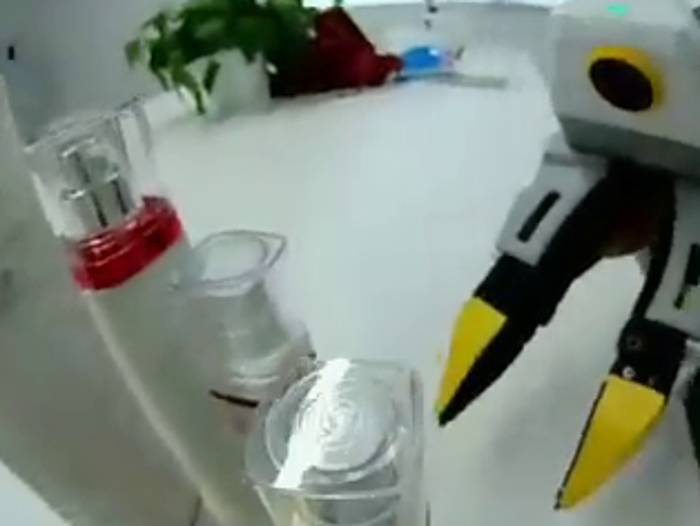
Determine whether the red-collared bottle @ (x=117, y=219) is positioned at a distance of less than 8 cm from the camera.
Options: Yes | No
No
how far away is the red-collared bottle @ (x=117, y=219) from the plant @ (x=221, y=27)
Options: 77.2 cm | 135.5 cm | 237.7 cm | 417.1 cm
77.2 cm
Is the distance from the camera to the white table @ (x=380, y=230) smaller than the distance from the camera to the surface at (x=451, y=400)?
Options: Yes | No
No
